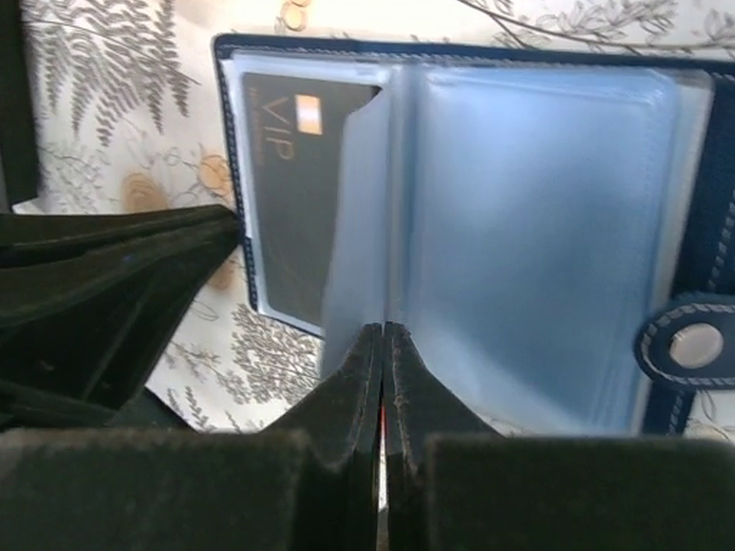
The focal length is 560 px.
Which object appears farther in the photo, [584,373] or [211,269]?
[211,269]

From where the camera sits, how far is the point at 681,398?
132mm

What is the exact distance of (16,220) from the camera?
0.170 m

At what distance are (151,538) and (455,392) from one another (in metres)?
0.150

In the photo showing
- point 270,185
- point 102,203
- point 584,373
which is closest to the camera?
point 584,373

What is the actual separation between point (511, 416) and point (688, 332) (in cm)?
7.0

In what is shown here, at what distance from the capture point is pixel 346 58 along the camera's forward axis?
158 mm

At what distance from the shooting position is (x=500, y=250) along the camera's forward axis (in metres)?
0.148

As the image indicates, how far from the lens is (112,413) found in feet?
0.642

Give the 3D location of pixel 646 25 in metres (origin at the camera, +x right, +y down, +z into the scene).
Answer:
(0.060, -0.054, 0.116)

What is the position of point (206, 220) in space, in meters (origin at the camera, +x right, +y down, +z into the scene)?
(-0.058, -0.020, 0.204)

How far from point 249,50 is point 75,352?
11.1 centimetres

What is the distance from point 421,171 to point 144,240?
0.310 ft

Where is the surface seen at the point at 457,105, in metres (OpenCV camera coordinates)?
(0.023, -0.044, 0.143)

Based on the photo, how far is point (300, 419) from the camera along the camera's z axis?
8.3 centimetres

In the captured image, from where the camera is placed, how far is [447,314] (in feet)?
0.545

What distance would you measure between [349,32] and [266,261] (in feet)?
0.282

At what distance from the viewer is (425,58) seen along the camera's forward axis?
0.480 feet

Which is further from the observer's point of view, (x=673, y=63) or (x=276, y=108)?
(x=276, y=108)

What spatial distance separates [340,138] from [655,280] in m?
0.094

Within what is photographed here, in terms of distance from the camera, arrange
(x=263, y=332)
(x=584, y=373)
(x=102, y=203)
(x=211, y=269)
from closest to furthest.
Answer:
1. (x=584, y=373)
2. (x=211, y=269)
3. (x=263, y=332)
4. (x=102, y=203)

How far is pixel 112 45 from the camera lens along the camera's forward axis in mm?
226

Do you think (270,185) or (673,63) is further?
(270,185)
